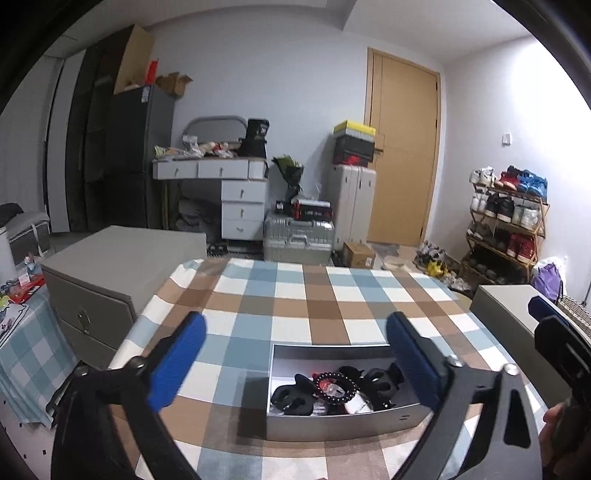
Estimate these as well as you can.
Which of these is closer to the viewer: the spot at (267,364) or the spot at (439,87)?
[A] the spot at (439,87)
[B] the spot at (267,364)
B
Which of these is closer to the viewer: the spot at (416,78) or the spot at (246,300)?
[A] the spot at (416,78)
[B] the spot at (246,300)
B
Which of these is closer to the viewer: the spot at (246,209) or the spot at (179,280)?
[A] the spot at (246,209)
[B] the spot at (179,280)
B
Is the spot at (238,178) less than 2 metres away from where the picture was taken?
[A] No
[B] Yes
B
Could you work out the distance between the spot at (267,364) and the spot at (246,300)?
[A] 0.29 metres
[B] 0.17 metres
B
